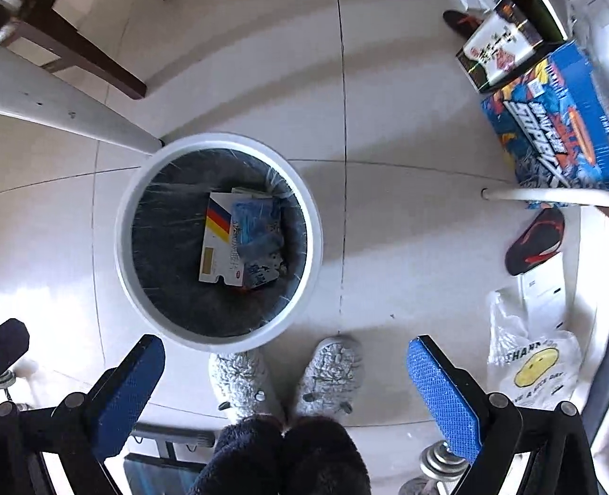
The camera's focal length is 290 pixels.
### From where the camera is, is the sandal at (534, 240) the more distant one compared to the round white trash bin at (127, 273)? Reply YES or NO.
YES

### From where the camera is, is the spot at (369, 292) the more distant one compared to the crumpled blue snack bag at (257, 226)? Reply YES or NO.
YES

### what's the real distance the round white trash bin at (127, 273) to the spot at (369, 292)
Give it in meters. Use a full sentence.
Measured point to point, the round white trash bin at (127, 273) and the spot at (369, 292) are 0.433 meters apart.

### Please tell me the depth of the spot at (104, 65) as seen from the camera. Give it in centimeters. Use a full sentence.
The distance between the lens and the spot at (104, 65) is 37.4 centimeters.

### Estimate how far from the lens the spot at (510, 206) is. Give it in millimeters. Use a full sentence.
Along the camera's viewing axis, the spot at (510, 206) is 542 millimeters out.

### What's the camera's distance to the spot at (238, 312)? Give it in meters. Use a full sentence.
From the viewpoint of this photo, the spot at (238, 312) is 0.385 meters away.

